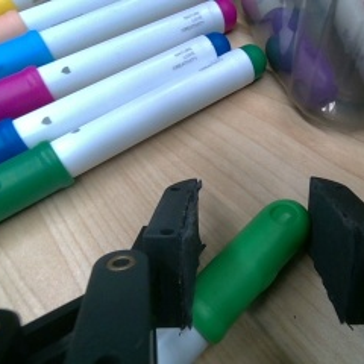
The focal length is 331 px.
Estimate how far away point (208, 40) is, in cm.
13.7
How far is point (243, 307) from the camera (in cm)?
9.1
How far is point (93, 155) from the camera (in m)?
0.11
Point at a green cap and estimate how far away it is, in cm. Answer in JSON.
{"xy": [248, 257], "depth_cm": 9.4}
